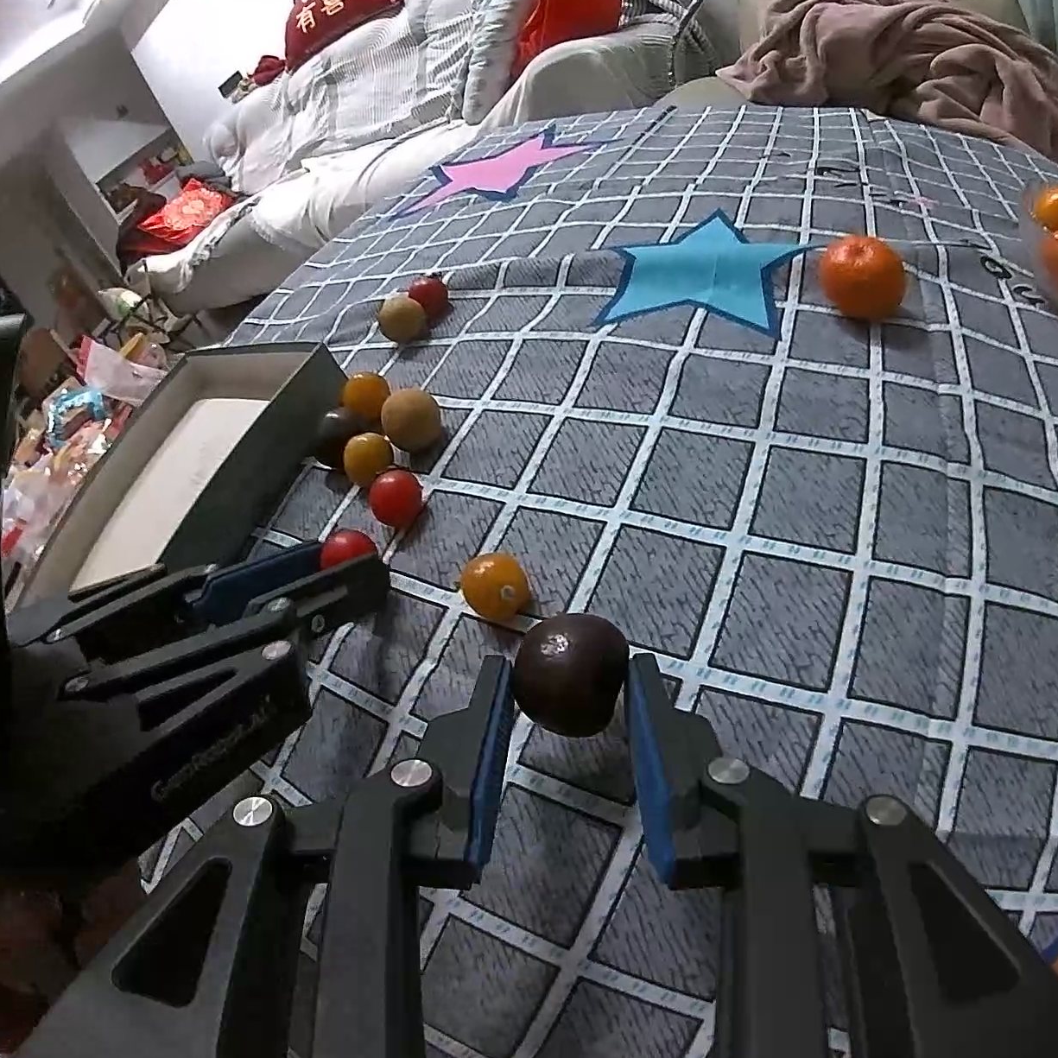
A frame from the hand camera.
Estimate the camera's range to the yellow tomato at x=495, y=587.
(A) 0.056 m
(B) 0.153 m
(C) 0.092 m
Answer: (B)
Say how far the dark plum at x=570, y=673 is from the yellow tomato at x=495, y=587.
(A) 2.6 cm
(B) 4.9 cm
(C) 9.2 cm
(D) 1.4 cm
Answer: (B)
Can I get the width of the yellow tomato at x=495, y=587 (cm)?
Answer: 1.9 cm.
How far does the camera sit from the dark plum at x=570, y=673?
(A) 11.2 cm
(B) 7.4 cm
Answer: (A)
